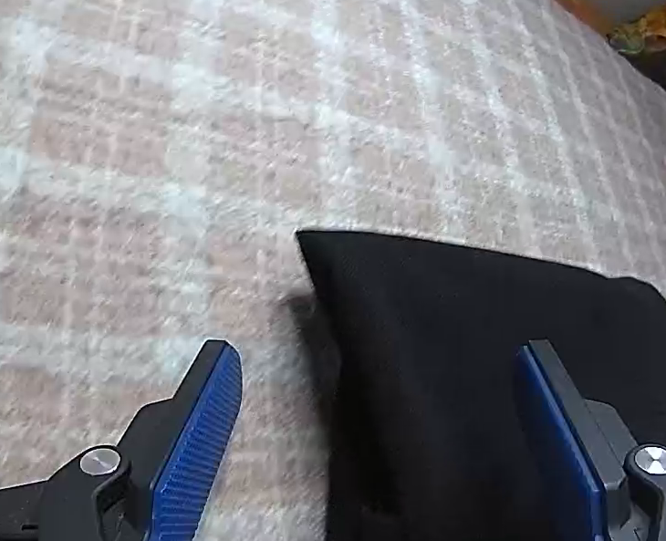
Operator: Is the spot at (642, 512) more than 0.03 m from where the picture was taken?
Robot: Yes.
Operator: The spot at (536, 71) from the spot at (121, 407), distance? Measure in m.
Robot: 0.261 m.
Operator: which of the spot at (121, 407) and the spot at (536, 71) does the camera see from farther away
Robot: The spot at (536, 71).
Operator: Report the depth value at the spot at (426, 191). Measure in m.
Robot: 0.180 m.
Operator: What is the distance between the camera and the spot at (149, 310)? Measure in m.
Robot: 0.114 m.
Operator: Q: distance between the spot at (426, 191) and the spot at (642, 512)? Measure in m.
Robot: 0.128 m.
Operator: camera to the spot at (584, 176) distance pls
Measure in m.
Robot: 0.257 m.
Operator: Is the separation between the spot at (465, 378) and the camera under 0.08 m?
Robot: No.
